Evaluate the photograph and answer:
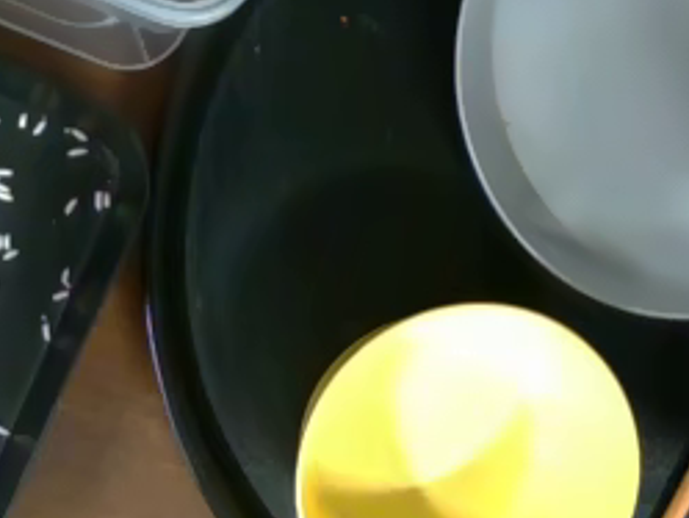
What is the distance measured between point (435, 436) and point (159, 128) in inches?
6.15

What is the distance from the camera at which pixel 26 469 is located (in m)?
0.31

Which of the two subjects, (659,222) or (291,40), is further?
(659,222)

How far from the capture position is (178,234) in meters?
0.32

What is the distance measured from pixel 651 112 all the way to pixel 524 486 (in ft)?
0.49

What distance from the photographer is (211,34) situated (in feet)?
1.01

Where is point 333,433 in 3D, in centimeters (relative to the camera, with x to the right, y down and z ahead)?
(-0.5, 6.5, 33.8)

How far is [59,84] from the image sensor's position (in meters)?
0.30

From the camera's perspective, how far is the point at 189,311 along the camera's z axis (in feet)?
1.06

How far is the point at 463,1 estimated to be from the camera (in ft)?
1.08

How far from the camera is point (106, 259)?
0.31 meters

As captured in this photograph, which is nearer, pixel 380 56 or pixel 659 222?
pixel 380 56

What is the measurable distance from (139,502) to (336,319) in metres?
0.10

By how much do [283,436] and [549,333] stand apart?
0.10 meters

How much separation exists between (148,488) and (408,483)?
3.93 inches

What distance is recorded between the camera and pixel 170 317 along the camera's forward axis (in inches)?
12.51

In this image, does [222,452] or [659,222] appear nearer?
[222,452]

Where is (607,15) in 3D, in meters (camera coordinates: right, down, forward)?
(0.097, -0.091, 0.356)

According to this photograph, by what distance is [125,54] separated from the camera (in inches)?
12.07

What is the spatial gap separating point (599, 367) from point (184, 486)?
15.3 centimetres

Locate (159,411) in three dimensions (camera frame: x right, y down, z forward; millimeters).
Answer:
(-69, 57, 328)
